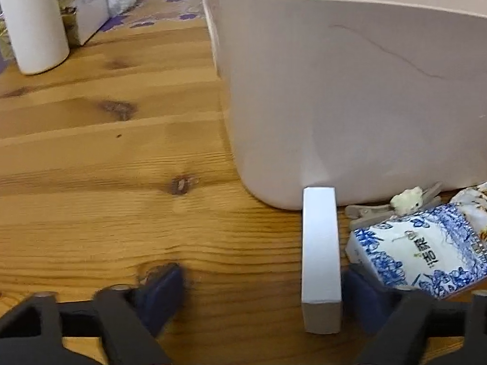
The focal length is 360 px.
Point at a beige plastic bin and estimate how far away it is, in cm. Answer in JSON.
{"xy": [384, 77], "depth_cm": 13.2}
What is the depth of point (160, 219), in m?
0.189
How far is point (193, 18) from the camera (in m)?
0.421
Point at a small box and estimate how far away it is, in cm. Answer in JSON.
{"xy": [84, 10], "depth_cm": 36.1}
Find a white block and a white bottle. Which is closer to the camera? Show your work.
White block: at (320, 255), depth ≈ 13.8 cm
White bottle: at (29, 10), depth ≈ 27.6 cm
Depths: 13.8 < 27.6
Closer: white block
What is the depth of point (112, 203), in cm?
19.6
